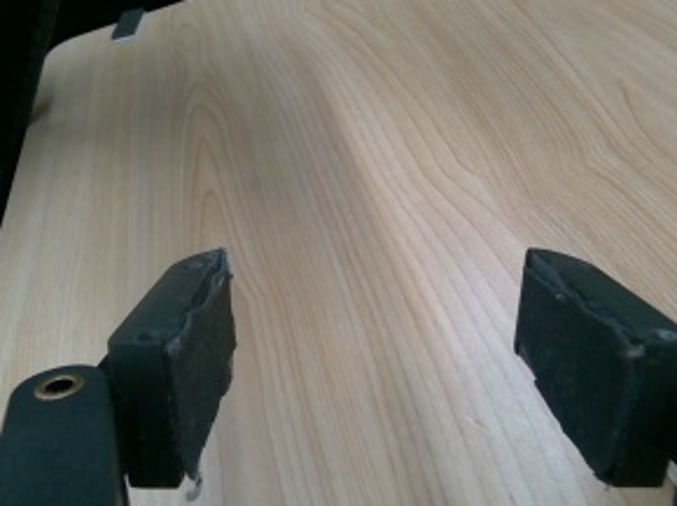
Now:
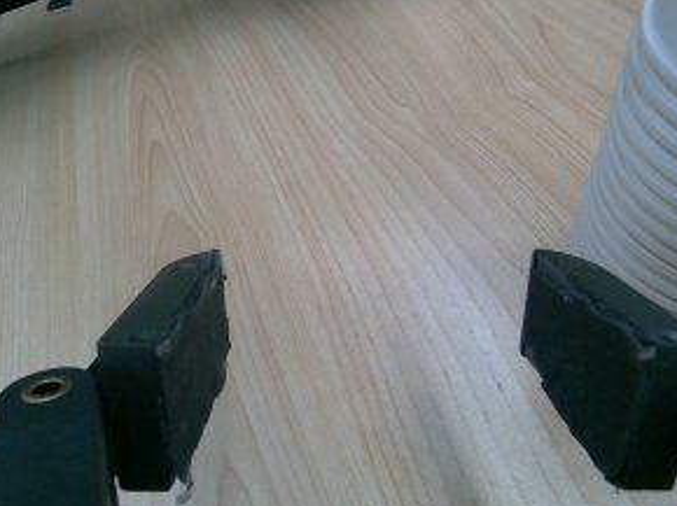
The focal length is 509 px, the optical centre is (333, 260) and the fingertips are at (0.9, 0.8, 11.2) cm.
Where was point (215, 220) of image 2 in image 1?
[267, 286]
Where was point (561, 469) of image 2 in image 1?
out of view
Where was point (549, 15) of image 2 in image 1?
[635, 79]
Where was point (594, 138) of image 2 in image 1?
out of view
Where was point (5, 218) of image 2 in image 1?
[55, 260]
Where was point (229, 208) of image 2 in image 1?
[282, 274]
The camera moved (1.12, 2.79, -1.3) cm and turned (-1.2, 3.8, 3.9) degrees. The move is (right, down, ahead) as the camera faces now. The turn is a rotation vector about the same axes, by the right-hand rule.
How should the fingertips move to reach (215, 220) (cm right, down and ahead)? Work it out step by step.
Same point in image 1: (267, 286)
Lens distortion: small
With the camera's turn undone = (267, 286) rotated by (1.2, -3.8, -3.9) degrees = (234, 281)
Disparity in y = 281 - 220 = 61 px
Pixels from centre = 281 - 260 = 21 px
Depth = (focal length * move down - pixels from centre * move ahead) / disparity = (509 * 2.79 - 21 * (-1.3)) / 61 = (1420.11 - (-27.3)) / 61 = 1447.41 / 61 = 23.7 cm
Right of the camera = (x - centre x) * depth / focal length = (215 - 333) * 23.7 / 509 = -5.5 cm
Down from the camera = (y - centre y) * depth / focal length = (220 - 260) * 23.7 / 509 = -1.9 cm
Offset = (right, down, depth) - fingertips = (-5.5, -1.9, 23.7) - (0.9, 0.8, 11.2) = (-6.4, -2.7, 12.5) cm
Is that point where the fingertips would close? no
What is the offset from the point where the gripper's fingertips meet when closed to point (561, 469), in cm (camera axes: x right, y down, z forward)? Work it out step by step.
Same point in image 1: out of view, so can't triangulate
Depth ~ 14.9 cm
Right of the camera = (x - centre x) * depth / focal length = (561 - 333) * 14.9 / 509 = 6.7 cm
Down from the camera = (y - centre y) * depth / focal length = (469 - 260) * 14.9 / 509 = 6.1 cm
Offset = (right, down, depth) - fingertips = (6.7, 6.1, 14.9) - (0.9, 0.8, 11.2) = (5.8, 5.3, 3.7) cm
Is that point where the fingertips would close? no
